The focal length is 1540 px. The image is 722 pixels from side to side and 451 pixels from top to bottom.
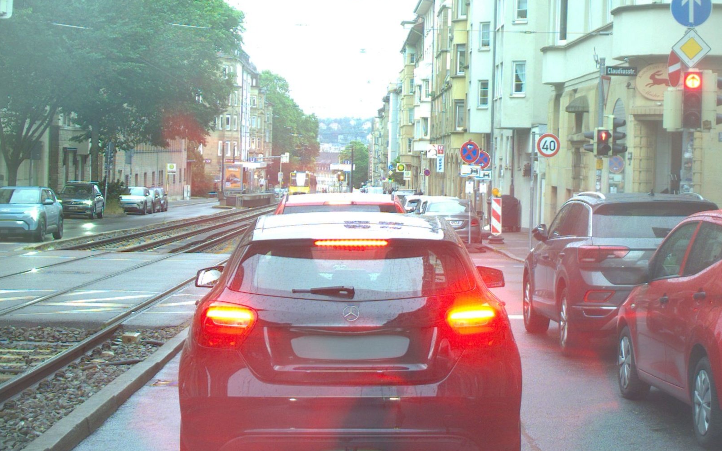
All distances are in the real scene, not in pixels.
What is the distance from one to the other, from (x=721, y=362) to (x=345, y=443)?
2769 millimetres

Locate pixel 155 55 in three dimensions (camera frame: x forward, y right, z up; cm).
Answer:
(5911, -787, 647)

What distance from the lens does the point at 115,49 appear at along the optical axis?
55664 millimetres

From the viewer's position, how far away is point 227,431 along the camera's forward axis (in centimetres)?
754

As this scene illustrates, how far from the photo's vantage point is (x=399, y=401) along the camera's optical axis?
24.7 ft

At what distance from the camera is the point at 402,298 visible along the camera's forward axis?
7.62 metres

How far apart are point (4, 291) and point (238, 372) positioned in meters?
14.3

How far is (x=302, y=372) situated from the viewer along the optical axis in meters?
7.58

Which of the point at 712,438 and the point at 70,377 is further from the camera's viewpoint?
the point at 70,377

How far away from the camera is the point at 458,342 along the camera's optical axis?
769 centimetres

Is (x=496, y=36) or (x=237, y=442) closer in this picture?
(x=237, y=442)

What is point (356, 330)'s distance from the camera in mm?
7551

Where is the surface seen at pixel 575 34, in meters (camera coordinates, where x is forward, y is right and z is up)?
(48.45, 6.75, 5.98)

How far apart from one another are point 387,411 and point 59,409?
4.01 metres

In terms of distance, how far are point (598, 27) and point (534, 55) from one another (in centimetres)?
1238

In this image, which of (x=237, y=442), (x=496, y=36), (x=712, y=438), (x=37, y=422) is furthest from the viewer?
(x=496, y=36)

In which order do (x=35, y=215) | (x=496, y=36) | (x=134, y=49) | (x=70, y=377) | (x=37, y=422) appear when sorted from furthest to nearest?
(x=496, y=36)
(x=134, y=49)
(x=35, y=215)
(x=70, y=377)
(x=37, y=422)

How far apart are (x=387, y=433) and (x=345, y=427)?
20 cm

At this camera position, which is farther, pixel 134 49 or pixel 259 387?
pixel 134 49

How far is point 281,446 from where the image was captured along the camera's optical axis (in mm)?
7460

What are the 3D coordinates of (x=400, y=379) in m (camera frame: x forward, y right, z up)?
(7.56, 0.19, -0.75)

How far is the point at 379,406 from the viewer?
298 inches

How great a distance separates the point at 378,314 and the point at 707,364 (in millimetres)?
2993
